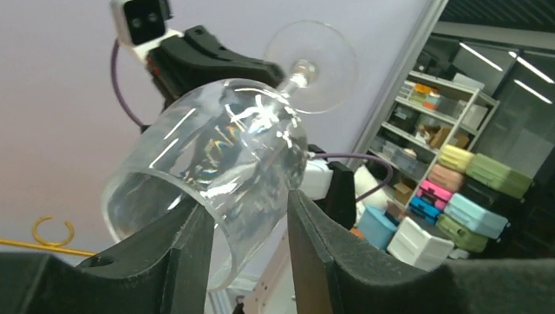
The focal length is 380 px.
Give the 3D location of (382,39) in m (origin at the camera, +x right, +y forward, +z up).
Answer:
(0.246, 0.888, 0.276)

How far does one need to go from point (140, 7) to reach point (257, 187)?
0.849 feet

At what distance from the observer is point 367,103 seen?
3.083 ft

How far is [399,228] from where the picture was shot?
407.0 cm

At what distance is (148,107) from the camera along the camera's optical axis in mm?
757

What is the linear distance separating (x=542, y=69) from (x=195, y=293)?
516.1cm

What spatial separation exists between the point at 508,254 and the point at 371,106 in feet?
13.428

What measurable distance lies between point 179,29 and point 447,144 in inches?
167.35

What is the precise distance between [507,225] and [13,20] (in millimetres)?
4563

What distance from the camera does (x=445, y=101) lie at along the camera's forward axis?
15.120 ft

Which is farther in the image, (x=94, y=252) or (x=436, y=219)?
(x=436, y=219)

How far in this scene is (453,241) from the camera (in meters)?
3.963

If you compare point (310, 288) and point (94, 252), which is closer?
point (310, 288)

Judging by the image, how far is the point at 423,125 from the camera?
15.583ft

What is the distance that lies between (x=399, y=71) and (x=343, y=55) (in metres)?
0.724

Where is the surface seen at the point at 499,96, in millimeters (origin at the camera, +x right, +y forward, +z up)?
(2564, 4481, 703)

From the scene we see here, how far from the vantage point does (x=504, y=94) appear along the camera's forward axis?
175.19 inches

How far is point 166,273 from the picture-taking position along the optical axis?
0.071m

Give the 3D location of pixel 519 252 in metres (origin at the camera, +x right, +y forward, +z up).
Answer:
(2.713, 4.394, -1.073)

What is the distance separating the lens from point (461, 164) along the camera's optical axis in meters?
4.163

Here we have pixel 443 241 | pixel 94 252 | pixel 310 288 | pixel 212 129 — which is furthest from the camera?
pixel 443 241

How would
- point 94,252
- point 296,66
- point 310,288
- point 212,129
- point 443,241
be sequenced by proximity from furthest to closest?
point 443,241
point 94,252
point 296,66
point 212,129
point 310,288

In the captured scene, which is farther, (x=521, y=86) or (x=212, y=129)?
(x=521, y=86)
